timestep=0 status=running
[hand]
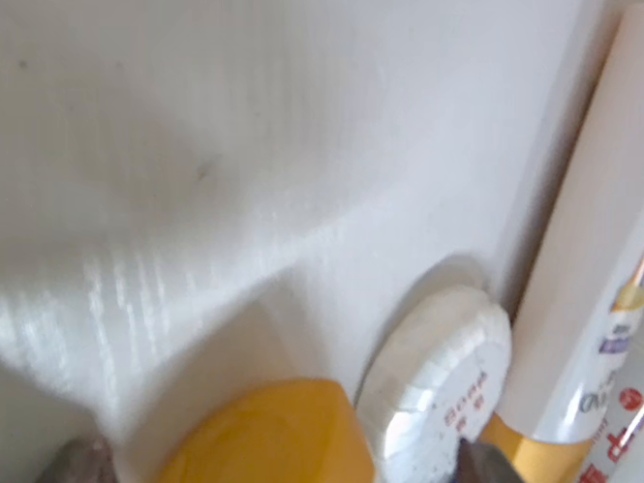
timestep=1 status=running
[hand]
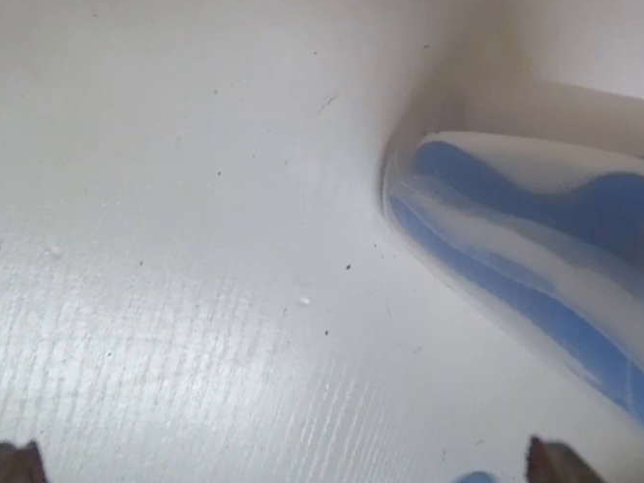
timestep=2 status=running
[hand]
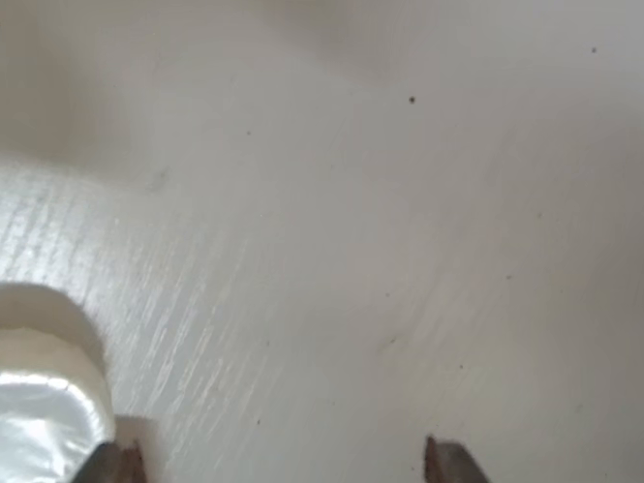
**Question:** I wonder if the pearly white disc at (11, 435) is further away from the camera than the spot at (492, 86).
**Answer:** no

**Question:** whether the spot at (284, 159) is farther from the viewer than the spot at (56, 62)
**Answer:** yes

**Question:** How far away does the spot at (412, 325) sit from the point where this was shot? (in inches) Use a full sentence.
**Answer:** The distance between the lens and the spot at (412, 325) is 7 in.

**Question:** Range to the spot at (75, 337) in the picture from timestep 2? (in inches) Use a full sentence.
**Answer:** Relative to the camera, the spot at (75, 337) in the picture from timestep 2 sits at a depth of 5 in.

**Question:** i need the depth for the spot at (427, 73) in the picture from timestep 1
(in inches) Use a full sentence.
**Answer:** The camera is separated from the spot at (427, 73) in the picture from timestep 1 by 8 in.

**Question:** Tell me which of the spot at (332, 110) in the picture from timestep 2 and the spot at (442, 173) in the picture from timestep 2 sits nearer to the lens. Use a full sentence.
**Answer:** From the camera's viewpoint, the closer of the spot at (332, 110) in the picture from timestep 2 and the spot at (442, 173) in the picture from timestep 2 is the spot at (332, 110) in the picture from timestep 2.

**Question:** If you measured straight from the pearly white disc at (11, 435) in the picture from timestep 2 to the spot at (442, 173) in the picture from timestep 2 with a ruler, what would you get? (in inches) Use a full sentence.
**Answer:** The vector from the pearly white disc at (11, 435) in the picture from timestep 2 to the spot at (442, 173) in the picture from timestep 2 has a length of 4 in.

